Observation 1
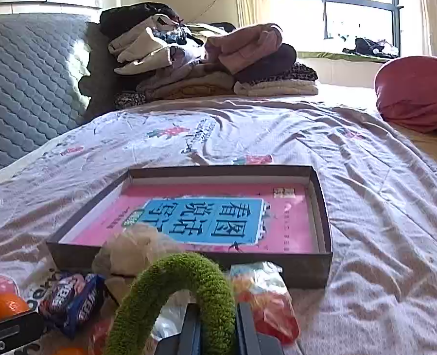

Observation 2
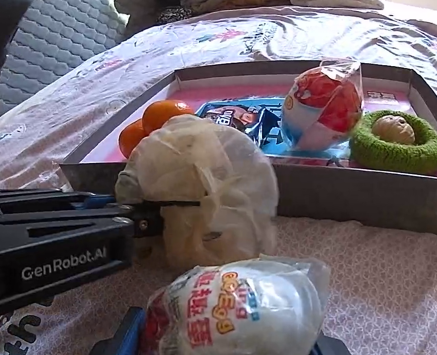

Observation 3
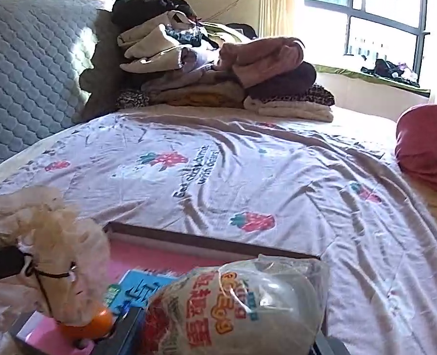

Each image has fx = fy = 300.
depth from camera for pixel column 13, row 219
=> 154 mm
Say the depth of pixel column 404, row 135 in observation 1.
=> 686 mm
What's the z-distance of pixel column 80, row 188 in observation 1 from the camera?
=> 484 mm
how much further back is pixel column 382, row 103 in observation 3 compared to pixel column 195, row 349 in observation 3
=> 2463 mm
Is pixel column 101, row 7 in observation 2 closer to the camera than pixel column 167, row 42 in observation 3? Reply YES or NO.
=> YES
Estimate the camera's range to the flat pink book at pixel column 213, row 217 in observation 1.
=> 367 mm
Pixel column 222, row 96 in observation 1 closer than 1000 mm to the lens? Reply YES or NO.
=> NO
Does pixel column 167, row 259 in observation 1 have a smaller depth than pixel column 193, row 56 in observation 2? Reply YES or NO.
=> YES
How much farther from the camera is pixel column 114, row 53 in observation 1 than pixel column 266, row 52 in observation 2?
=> 974 mm
